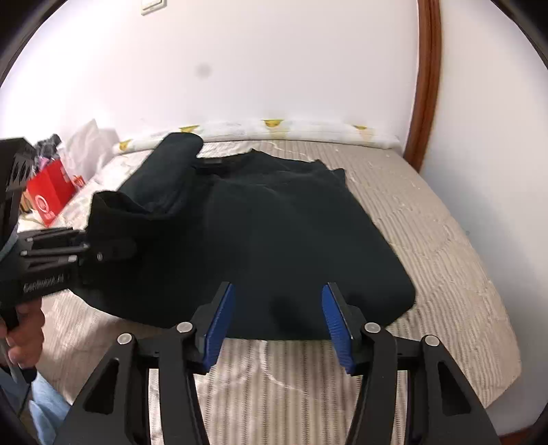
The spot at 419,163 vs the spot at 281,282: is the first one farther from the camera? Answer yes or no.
yes
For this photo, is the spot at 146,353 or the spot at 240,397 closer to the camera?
the spot at 146,353
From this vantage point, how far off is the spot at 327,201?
26.7 cm
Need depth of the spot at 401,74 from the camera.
37.6 cm
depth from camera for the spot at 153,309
16.8 cm
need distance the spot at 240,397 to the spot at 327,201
23.7 cm
